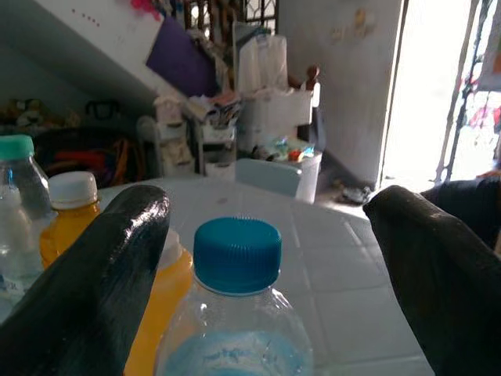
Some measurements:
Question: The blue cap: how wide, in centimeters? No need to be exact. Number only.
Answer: 3

